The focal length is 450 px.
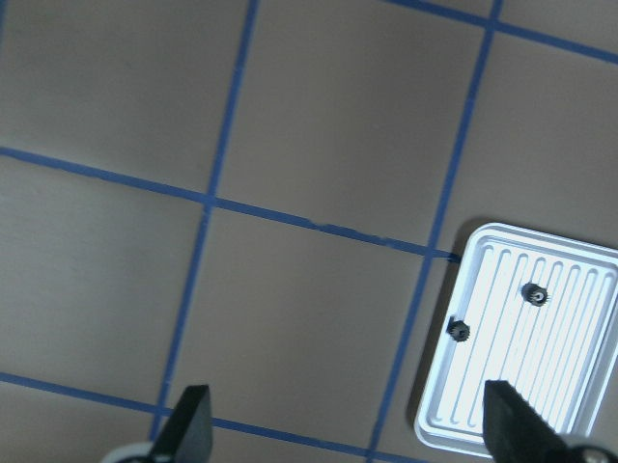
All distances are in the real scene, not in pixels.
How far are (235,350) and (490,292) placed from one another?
0.935ft

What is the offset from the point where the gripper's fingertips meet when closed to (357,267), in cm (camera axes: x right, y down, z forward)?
(3.8, -1.9, 32.3)

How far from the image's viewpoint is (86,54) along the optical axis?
443mm

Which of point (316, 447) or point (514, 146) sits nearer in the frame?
point (514, 146)

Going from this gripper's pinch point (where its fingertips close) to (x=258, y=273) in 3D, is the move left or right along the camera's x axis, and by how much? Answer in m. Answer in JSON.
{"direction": "left", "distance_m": 0.068}

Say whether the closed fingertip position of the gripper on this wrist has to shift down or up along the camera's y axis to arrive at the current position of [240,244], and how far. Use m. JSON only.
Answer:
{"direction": "up", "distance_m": 0.044}

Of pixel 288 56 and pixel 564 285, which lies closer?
pixel 288 56

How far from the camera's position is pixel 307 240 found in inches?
18.77

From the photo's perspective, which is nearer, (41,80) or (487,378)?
(41,80)

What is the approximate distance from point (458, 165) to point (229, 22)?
27.4 cm

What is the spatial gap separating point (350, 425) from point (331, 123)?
33.5cm

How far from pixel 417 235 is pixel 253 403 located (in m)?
0.259

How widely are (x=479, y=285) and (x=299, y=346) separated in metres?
0.207

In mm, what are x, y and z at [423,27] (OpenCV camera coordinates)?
(113, -205, 451)

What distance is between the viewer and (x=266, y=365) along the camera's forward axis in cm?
49.4

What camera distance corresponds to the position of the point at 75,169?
458 millimetres

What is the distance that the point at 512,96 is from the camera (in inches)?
18.26

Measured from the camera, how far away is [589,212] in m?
0.483

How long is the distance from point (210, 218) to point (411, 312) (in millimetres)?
240

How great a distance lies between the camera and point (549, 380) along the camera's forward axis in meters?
0.505

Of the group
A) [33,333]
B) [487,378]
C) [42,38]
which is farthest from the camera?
[487,378]

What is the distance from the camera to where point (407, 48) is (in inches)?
17.84

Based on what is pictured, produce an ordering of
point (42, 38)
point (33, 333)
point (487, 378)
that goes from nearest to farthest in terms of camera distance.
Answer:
point (42, 38), point (33, 333), point (487, 378)

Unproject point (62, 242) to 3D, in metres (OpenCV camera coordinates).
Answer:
(-0.259, 0.011, 0.468)

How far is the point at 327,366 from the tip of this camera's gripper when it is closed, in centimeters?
34.9

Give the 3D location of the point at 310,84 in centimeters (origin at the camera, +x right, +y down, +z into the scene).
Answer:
(-0.1, -14.9, 45.5)

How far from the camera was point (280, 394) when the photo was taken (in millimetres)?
500
